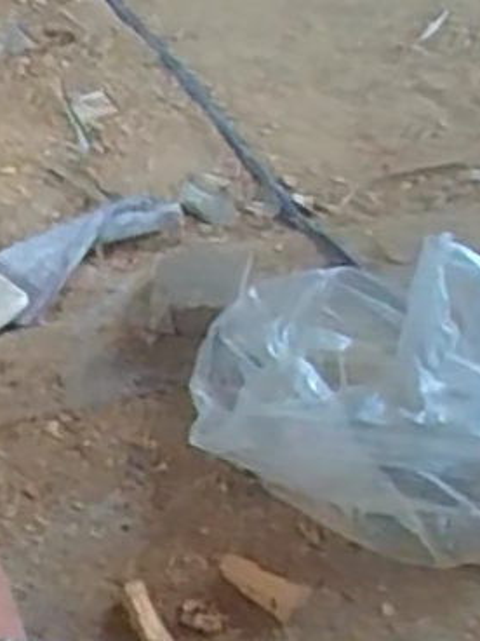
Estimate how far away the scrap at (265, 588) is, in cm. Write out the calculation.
Opposite edges: (218, 563), (305, 602)
Actual size ≈ 5.0 cm
Size in the image = √((305 − 218)² + (602 − 563)²) = 95 px
Focal length ≈ 1040 px
Depth = focal length × actual size ÷ size in the image = 1040 × 5.0 ÷ 95 = 54.7 cm
